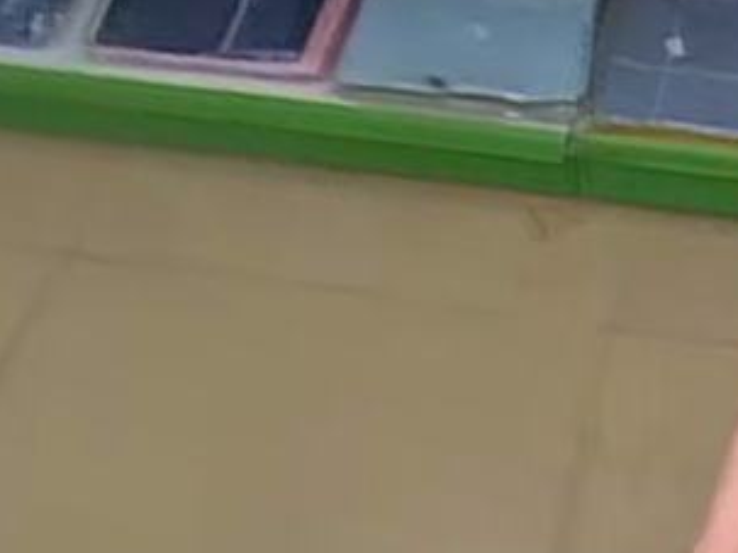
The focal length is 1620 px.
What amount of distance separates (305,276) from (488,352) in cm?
22.6

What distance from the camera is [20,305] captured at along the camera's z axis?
178.6 cm

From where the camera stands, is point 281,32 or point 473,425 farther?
point 281,32

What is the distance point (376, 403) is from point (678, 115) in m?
0.41

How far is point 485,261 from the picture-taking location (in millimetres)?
1662

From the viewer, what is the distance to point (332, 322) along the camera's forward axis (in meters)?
1.68

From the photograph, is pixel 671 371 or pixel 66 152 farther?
pixel 66 152

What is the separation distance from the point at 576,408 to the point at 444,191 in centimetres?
31.3

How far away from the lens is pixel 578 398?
152.4 cm

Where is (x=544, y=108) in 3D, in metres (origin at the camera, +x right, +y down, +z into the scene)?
(0.175, -0.168, 1.614)

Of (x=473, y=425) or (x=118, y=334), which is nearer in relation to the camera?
(x=473, y=425)

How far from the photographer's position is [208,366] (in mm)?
1719

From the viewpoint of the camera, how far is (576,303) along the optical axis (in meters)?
1.59

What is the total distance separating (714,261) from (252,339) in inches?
19.14

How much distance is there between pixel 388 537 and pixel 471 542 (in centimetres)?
10.0

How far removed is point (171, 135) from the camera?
1.79m

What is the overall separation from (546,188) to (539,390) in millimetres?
238

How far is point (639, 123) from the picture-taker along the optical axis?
5.179 ft

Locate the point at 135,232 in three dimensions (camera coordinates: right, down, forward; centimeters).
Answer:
(-24.4, -4.7, 174.9)

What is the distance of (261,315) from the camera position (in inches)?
67.44

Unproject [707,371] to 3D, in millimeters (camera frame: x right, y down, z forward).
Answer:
(315, 89, 1496)
